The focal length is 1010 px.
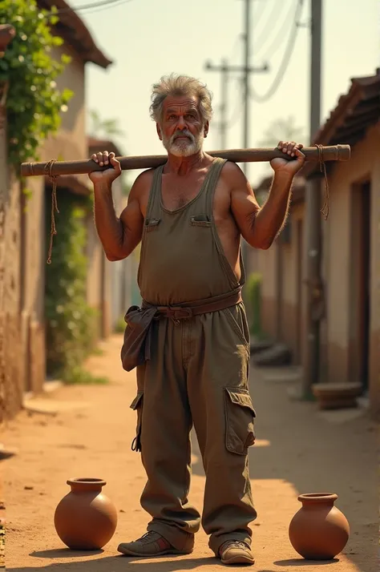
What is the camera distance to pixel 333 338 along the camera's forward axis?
1288 centimetres

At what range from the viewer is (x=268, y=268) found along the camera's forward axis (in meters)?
23.7

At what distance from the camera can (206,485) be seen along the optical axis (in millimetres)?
4879

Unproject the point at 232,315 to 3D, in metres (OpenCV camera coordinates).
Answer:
(0.21, 0.14, 4.96)

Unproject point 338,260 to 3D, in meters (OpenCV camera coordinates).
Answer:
(1.84, -0.31, 12.51)

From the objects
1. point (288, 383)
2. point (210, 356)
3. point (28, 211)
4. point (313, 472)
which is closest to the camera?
point (210, 356)

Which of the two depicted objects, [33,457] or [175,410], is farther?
[33,457]

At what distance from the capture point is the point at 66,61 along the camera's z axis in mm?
10586

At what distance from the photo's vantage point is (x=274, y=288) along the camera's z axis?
22203 mm

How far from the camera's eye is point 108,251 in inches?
200

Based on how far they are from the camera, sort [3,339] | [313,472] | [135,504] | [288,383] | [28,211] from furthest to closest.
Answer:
[288,383] > [28,211] > [3,339] > [313,472] > [135,504]

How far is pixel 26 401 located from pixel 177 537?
689cm

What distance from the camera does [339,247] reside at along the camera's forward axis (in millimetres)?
12430

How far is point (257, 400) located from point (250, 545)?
7.92m

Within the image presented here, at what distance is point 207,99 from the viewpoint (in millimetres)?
5020

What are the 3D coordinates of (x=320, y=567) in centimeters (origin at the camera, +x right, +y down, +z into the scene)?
(60, 129, 462)

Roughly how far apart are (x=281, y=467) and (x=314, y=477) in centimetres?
56

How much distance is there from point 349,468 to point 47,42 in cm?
503

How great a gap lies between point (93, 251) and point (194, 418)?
17.1 meters

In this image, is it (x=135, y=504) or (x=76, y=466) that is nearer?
(x=135, y=504)

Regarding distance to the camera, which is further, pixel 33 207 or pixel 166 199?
pixel 33 207

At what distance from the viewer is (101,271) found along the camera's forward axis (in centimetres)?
2389

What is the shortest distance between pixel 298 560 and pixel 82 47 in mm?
12037
